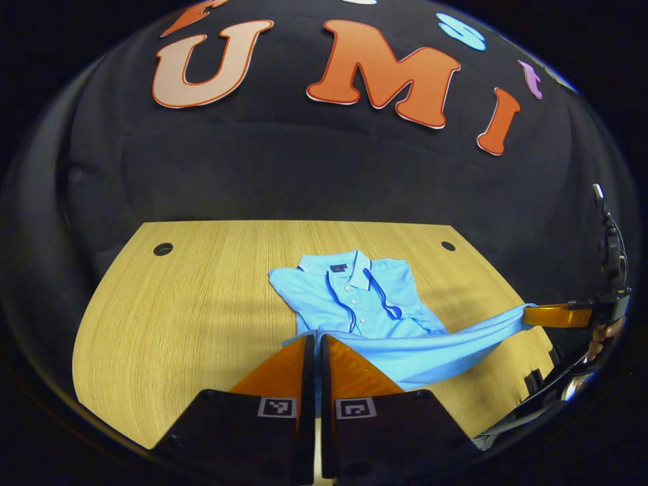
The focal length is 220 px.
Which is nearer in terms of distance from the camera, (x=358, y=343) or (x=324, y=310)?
(x=358, y=343)

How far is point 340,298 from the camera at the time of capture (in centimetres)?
39.4

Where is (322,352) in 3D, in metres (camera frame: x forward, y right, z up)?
(0.116, 0.000, -0.075)

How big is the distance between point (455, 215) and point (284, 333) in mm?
756

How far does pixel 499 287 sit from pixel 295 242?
64.5 centimetres

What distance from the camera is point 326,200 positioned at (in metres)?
0.592

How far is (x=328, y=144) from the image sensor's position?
0.466 m

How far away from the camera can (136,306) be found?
0.291m

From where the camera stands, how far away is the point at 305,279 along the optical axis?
42.6 cm

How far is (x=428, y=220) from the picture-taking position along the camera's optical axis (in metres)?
0.714

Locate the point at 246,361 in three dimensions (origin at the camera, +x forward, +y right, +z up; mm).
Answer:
(270, -118, -207)

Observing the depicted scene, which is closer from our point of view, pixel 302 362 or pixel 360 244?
pixel 302 362

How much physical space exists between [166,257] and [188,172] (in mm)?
249

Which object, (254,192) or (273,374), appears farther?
(254,192)

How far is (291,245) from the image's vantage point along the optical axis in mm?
541

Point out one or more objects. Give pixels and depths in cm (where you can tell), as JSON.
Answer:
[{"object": "light blue polo shirt", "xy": [358, 297], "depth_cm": 41.2}, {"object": "wooden worktop", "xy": [189, 318], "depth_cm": 31.0}, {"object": "bottom hem", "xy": [458, 341]}]

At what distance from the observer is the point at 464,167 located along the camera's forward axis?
0.553 metres

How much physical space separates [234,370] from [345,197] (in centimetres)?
53.6
